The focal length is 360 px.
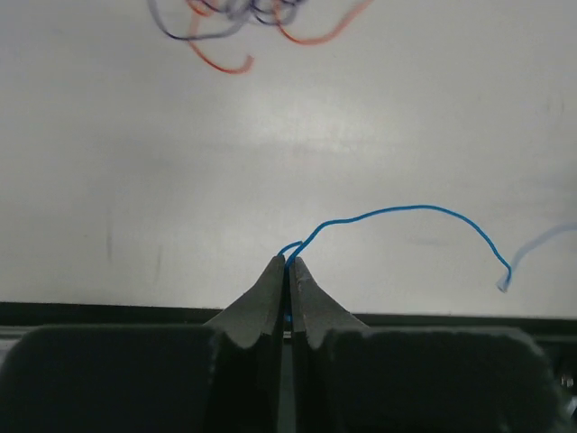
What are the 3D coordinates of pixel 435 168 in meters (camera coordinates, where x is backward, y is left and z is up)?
(-0.332, -0.137, 0.051)

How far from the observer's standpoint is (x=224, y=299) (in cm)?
33.2

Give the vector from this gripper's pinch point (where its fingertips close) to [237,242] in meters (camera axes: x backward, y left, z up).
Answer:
(-0.166, 0.046, -0.001)

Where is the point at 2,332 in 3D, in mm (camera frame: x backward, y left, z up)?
(-297, 245, -94)

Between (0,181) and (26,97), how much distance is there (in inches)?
2.63

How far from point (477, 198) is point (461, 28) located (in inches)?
6.16

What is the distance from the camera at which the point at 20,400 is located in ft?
0.10

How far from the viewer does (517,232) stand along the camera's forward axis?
37.7cm

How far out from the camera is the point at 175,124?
0.898 feet

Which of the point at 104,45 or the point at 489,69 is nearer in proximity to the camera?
the point at 104,45

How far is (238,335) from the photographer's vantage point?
0.230ft

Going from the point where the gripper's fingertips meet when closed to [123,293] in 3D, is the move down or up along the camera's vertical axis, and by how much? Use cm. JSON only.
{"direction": "down", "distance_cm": 4.6}

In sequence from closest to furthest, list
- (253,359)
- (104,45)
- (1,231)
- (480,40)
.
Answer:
(253,359) → (104,45) → (1,231) → (480,40)

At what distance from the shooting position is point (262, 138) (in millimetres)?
291

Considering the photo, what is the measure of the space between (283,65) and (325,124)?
0.06 m

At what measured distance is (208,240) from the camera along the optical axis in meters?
0.31

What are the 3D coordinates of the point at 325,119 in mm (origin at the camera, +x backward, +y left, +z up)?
(-296, -29, 86)

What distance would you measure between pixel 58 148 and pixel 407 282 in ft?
1.10

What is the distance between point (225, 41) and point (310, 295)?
231 mm

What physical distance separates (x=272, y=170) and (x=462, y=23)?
0.20 meters

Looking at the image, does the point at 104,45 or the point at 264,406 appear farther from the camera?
the point at 104,45

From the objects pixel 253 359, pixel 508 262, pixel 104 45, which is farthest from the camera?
pixel 508 262

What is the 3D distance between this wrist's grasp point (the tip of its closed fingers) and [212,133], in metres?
0.17

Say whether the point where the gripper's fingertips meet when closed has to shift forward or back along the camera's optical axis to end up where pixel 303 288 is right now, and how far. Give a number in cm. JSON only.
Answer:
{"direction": "back", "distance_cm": 4.6}

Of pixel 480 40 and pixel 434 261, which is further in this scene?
pixel 434 261

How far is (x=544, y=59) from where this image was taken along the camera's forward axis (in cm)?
31.8

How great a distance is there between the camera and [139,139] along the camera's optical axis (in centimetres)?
27.2
